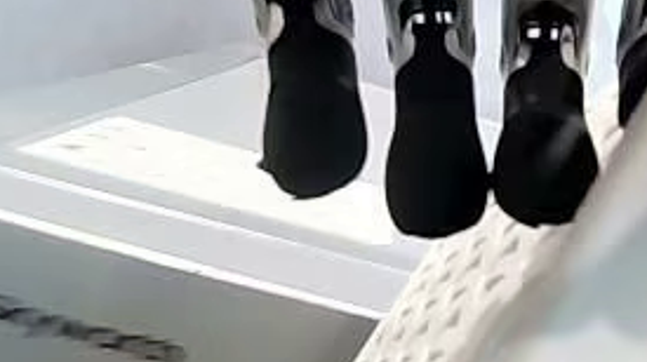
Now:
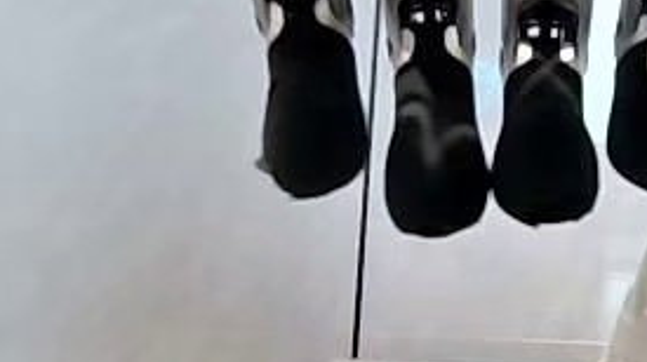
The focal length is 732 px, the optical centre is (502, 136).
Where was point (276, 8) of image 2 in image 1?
on the gripper
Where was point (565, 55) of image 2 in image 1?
on the gripper
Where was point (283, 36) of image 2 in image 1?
on the gripper
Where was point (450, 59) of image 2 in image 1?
on the gripper
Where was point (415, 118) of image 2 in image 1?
on the gripper
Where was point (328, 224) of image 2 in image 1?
out of view
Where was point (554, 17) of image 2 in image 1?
on the gripper
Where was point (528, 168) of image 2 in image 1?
on the gripper
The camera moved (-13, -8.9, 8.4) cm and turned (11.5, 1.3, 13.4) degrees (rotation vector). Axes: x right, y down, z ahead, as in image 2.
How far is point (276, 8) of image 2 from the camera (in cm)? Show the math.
In image 1: it moves with the camera, so can't triangulate
Estimated depth ≈ 11.8 cm
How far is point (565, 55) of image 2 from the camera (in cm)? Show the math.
In image 1: it moves with the camera, so can't triangulate
Estimated depth ≈ 12.4 cm
